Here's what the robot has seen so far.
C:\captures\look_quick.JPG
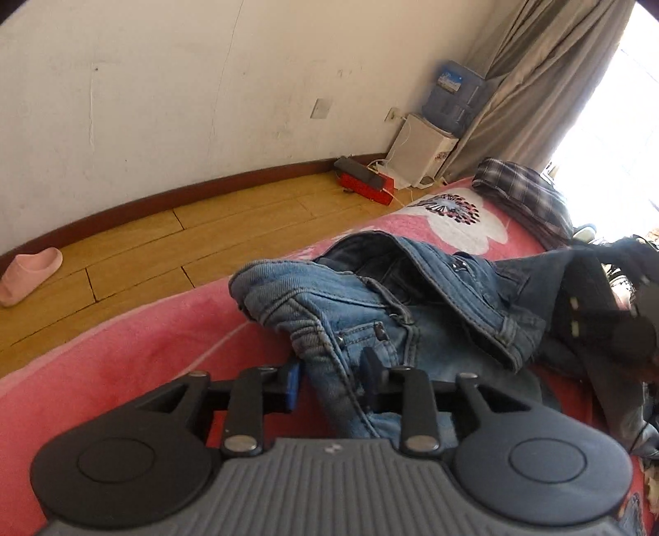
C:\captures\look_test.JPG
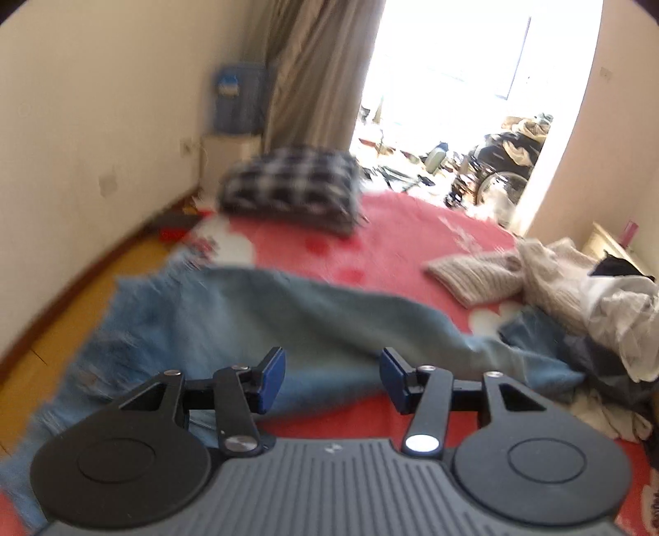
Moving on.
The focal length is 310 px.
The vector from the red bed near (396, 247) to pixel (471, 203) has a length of 1895 millimetres.
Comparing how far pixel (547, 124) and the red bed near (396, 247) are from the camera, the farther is pixel (547, 124).
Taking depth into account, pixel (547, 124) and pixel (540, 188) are 505 millimetres apart.
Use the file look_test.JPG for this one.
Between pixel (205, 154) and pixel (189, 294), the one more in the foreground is pixel (189, 294).
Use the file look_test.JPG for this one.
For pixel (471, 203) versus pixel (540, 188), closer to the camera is pixel (540, 188).
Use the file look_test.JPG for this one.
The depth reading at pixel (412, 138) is 2432 millimetres.
